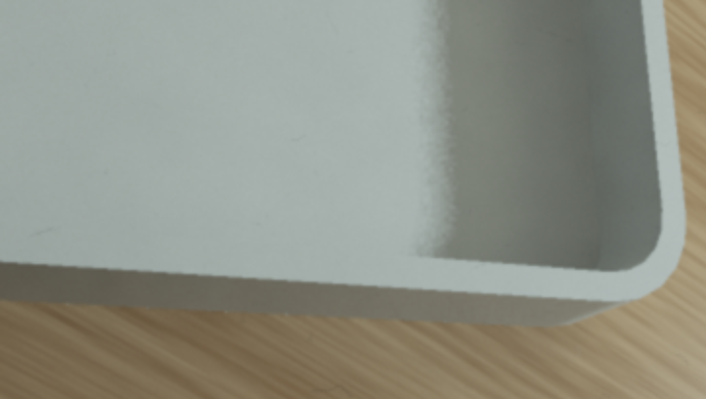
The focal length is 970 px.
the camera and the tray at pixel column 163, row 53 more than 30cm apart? nope
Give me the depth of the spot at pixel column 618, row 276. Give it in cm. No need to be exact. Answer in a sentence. From where the picture was taken, the spot at pixel column 618, row 276 is about 18cm away.
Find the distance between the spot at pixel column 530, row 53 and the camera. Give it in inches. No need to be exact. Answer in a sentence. From where the picture was taken, the spot at pixel column 530, row 53 is about 9in away.
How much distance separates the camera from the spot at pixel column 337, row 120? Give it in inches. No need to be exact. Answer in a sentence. In this image, the depth of the spot at pixel column 337, row 120 is roughly 8in.
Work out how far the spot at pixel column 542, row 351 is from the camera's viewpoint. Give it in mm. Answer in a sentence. The depth of the spot at pixel column 542, row 351 is 201mm.
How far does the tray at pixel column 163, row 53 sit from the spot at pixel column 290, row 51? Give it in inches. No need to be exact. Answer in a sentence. The distance of the spot at pixel column 290, row 51 from the tray at pixel column 163, row 53 is about 1in.
